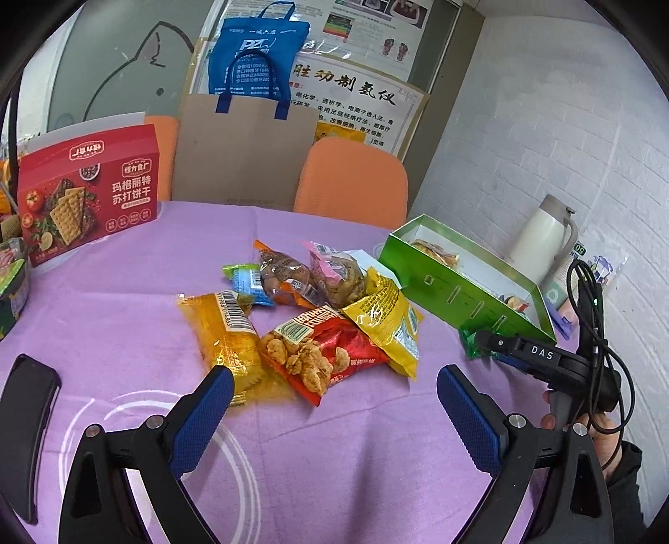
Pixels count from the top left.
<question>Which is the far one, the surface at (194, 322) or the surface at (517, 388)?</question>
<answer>surface at (517, 388)</answer>
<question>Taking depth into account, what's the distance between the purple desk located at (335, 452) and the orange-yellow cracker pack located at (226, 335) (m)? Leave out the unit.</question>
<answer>0.11</answer>
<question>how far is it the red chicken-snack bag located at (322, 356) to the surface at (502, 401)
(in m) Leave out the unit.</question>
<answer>0.22</answer>
